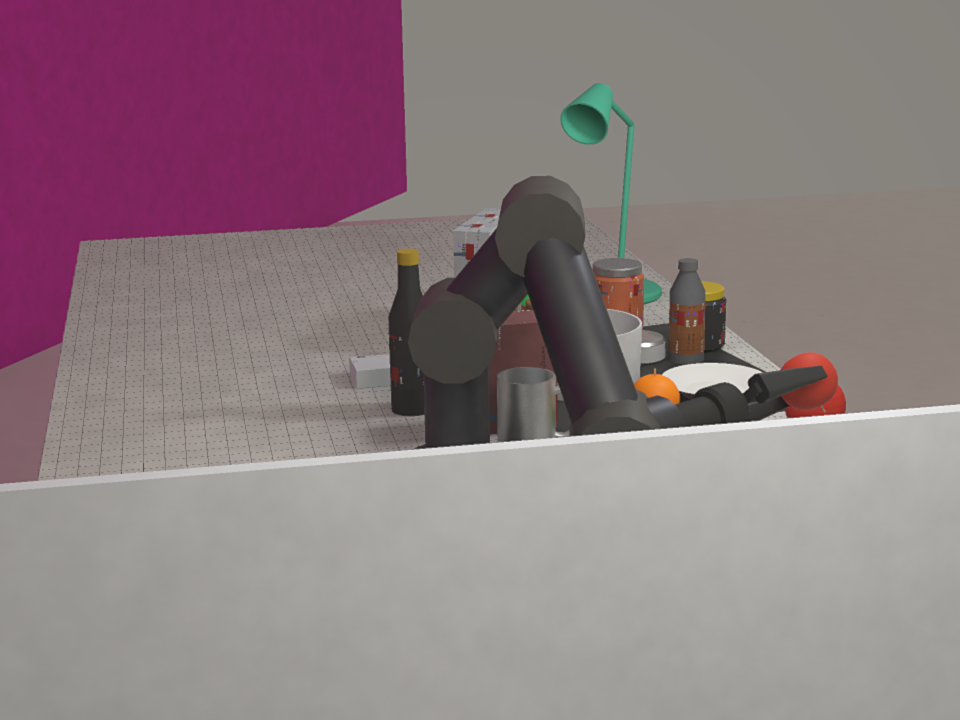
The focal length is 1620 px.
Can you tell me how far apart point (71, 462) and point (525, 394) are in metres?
0.603

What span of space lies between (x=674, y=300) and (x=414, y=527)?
100.5cm

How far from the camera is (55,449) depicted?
2.168 metres

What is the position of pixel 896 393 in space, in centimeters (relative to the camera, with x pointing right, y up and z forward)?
(116.2, -9.3, 451.7)

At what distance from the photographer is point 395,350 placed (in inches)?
88.77

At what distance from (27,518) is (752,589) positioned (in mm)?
720

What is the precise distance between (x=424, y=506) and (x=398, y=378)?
0.715 m

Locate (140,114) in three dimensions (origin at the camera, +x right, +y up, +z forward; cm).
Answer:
(-113.9, 82.3, 543.1)

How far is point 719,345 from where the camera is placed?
100.25 inches

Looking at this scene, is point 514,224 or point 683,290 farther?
point 683,290

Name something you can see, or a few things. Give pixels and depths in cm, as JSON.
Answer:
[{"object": "bottle", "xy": [399, 332], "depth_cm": 224.3}]

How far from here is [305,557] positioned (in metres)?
1.552

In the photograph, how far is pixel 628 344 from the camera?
2.319 m

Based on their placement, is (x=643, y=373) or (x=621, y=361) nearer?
(x=621, y=361)

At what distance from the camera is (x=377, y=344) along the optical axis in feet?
8.603

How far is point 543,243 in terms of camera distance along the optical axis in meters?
1.870

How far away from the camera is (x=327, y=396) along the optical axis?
7.767 ft

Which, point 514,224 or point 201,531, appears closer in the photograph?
point 201,531
